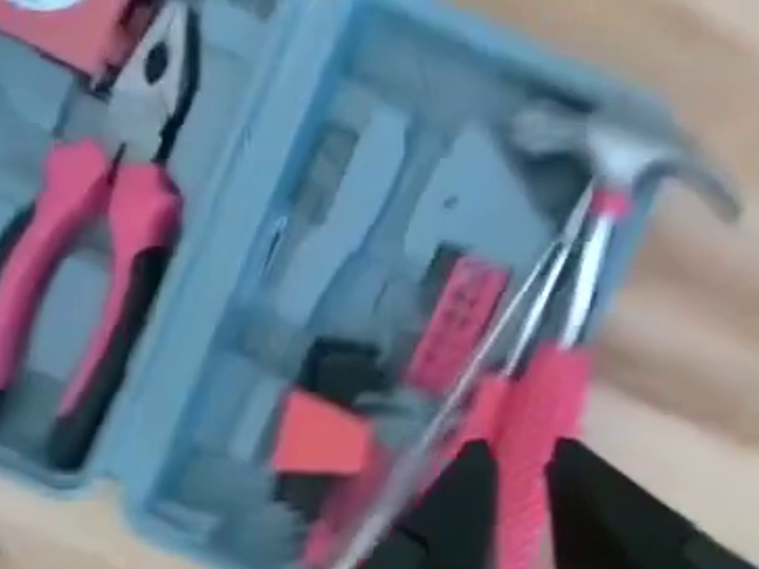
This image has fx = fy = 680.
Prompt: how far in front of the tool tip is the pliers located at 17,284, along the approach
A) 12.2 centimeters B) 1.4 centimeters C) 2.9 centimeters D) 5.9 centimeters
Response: A)

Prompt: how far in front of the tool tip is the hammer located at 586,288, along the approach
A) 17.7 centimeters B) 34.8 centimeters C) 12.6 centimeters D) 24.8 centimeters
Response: C)

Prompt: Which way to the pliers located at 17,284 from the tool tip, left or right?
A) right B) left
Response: B)

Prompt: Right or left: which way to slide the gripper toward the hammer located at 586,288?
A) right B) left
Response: A)

